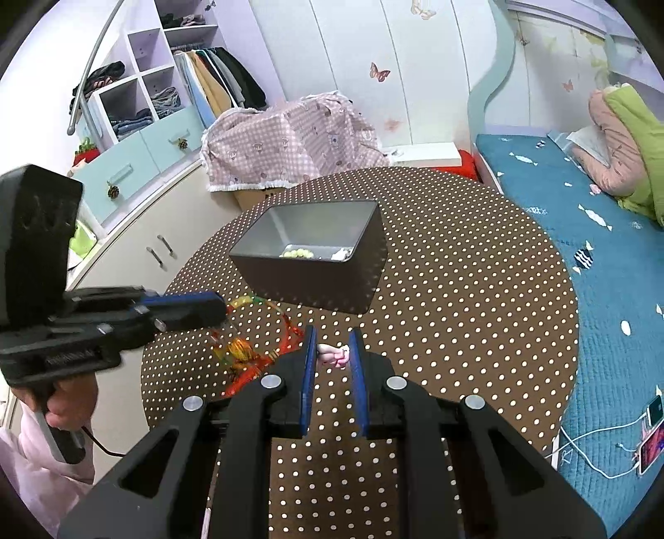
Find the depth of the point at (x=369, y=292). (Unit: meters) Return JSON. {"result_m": 0.235}
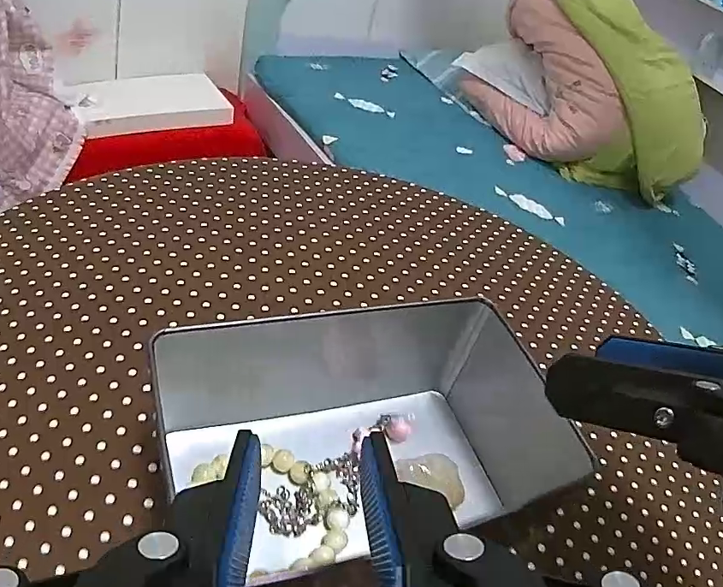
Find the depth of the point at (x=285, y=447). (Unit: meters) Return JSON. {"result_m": 0.220}
